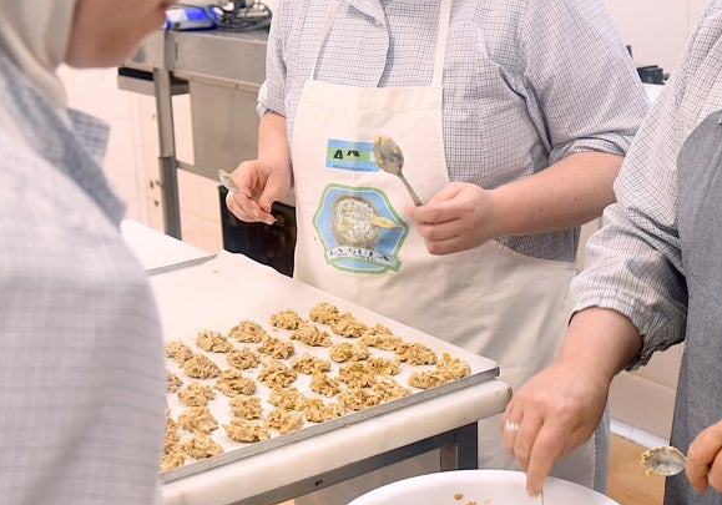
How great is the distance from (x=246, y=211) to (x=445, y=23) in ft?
1.94

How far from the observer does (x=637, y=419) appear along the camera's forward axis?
11.9 ft

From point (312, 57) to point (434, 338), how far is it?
657 millimetres

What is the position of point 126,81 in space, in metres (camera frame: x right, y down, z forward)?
(-0.94, -0.69, 4.67)

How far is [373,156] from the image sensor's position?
215cm

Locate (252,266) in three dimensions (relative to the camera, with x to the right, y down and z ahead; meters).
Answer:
(-0.22, 0.03, 2.35)

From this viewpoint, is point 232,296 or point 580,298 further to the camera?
point 232,296

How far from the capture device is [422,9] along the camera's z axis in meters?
2.16

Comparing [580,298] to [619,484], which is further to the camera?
[619,484]

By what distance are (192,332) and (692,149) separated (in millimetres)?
929

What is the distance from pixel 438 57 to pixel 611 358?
79 cm

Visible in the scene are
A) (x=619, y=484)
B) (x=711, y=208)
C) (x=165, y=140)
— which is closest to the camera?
(x=711, y=208)

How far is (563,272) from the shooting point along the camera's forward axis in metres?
2.21

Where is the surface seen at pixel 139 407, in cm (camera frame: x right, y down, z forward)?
(-13, 9, 67)

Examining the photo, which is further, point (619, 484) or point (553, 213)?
point (619, 484)

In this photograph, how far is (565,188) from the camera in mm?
2034

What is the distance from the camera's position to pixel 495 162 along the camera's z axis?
2.12 meters

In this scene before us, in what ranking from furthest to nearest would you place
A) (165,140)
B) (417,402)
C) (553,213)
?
(165,140)
(553,213)
(417,402)

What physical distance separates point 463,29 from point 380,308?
0.55 meters

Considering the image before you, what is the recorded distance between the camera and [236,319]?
81.3 inches

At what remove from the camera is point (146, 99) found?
17.5 ft

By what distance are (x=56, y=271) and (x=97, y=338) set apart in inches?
1.7

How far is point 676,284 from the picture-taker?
1617 mm
